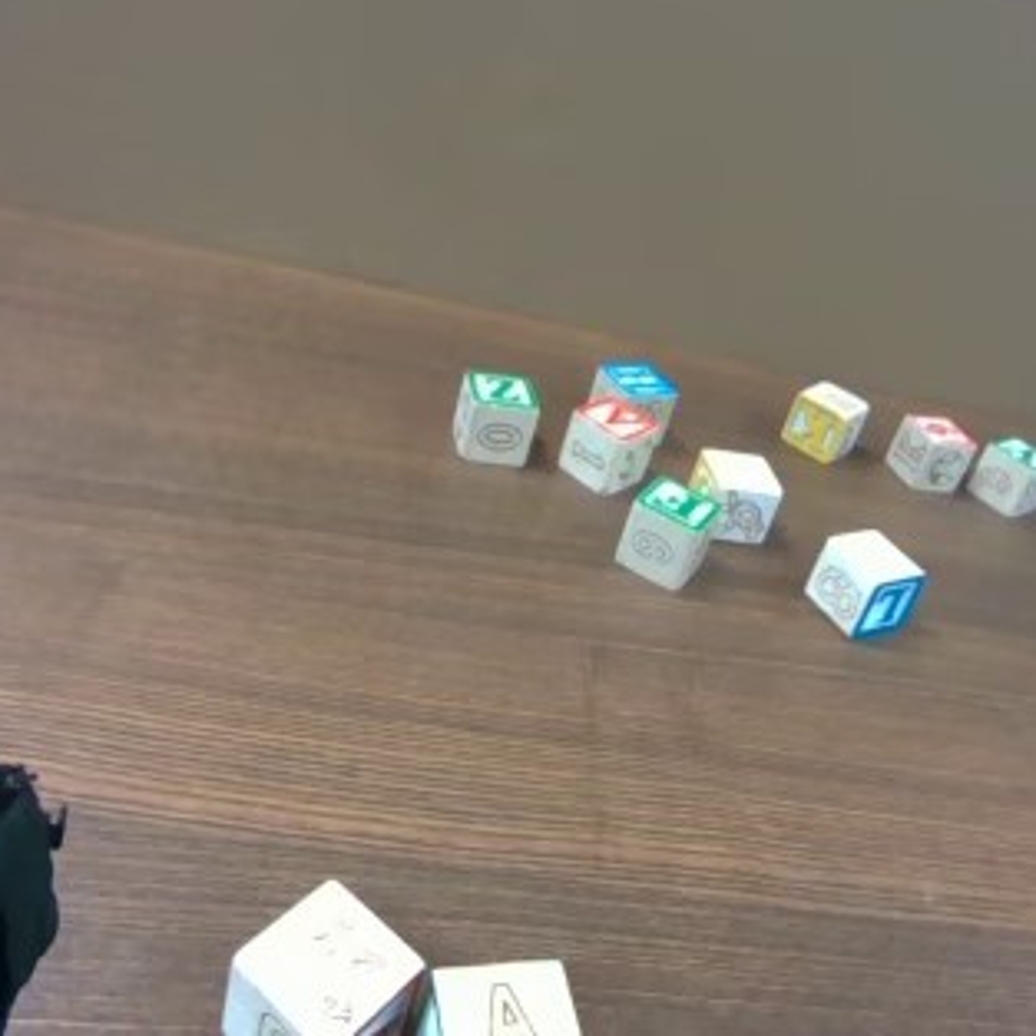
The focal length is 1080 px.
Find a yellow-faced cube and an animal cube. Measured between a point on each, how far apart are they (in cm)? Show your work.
Yellow-faced cube: pixel (822, 425), depth ≈ 54.9 cm
Animal cube: pixel (322, 974), depth ≈ 22.4 cm
Offset across the image ≈ 21.5 cm
Depth offset = 54.9 - 22.4 = 32.5 cm
Distance = √(offset across the image² + depth offset²) = √(21.5² + 32.5²) = 39.0 cm
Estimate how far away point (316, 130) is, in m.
0.559
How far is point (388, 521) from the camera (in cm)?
41.3
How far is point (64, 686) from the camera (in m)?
0.307
